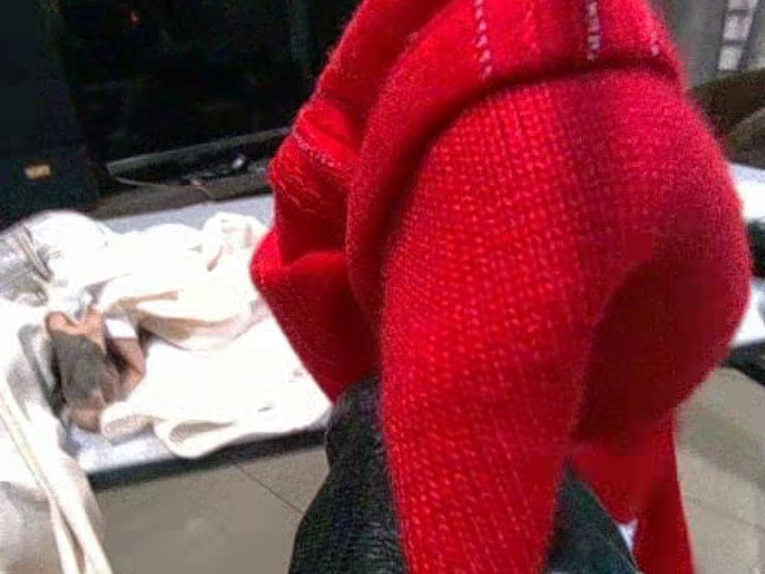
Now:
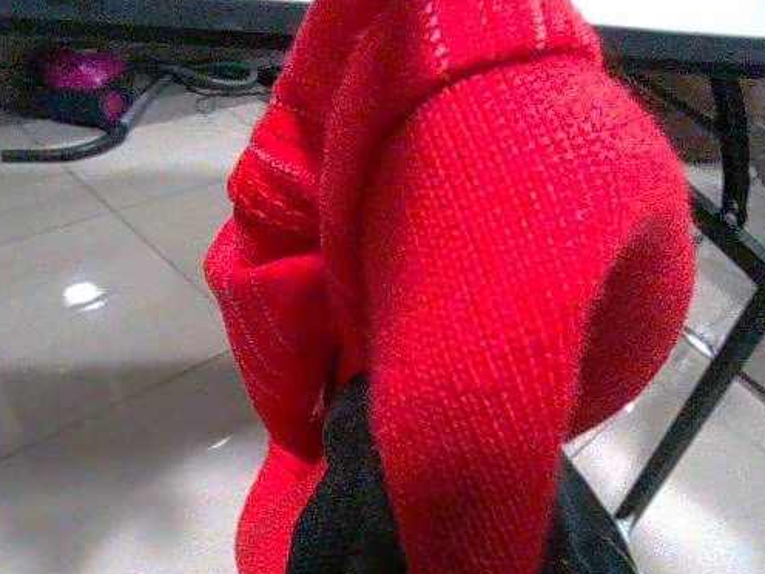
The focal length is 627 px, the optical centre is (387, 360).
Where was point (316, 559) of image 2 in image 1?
on the gripper
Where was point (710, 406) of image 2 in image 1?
out of view
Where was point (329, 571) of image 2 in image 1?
on the gripper
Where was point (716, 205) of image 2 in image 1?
out of view
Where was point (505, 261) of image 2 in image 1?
moved
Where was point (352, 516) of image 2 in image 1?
on the gripper
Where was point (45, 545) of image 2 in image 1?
out of view
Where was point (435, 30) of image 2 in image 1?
moved
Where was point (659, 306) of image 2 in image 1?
on the gripper
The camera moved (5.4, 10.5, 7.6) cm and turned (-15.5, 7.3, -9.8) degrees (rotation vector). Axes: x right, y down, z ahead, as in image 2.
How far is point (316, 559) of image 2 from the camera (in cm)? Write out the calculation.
In image 1: it moves with the camera, so can't triangulate
Depth ≈ 6.4 cm
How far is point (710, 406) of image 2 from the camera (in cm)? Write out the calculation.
In image 1: out of view, so can't triangulate
Depth ≈ 84.8 cm
